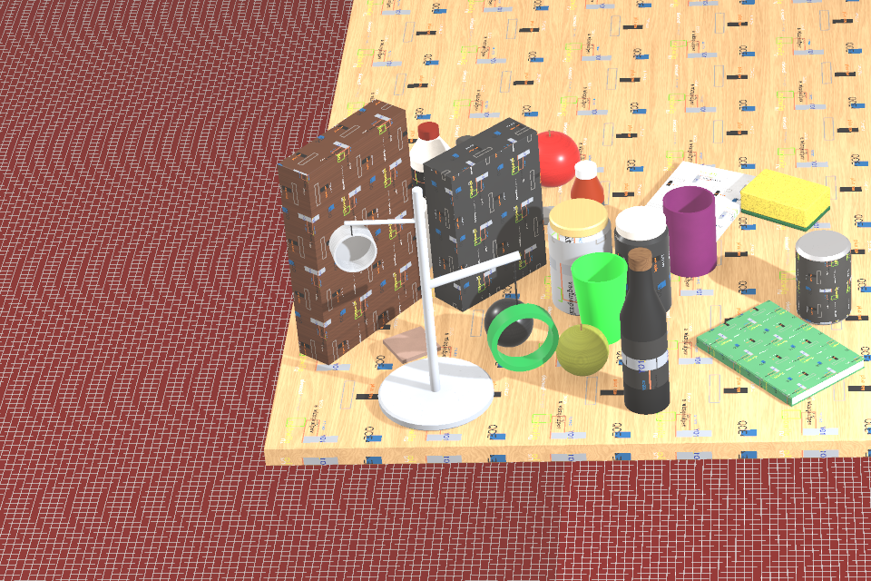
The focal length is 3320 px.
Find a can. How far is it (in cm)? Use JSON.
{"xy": [823, 277], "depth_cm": 441.8}
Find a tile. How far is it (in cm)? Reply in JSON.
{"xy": [408, 345], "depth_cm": 449.1}
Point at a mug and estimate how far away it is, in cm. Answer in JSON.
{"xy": [690, 231], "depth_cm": 454.3}
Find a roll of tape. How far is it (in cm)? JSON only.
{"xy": [536, 355], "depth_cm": 438.2}
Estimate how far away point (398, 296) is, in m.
4.550
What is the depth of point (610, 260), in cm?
445.7
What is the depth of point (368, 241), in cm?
427.0
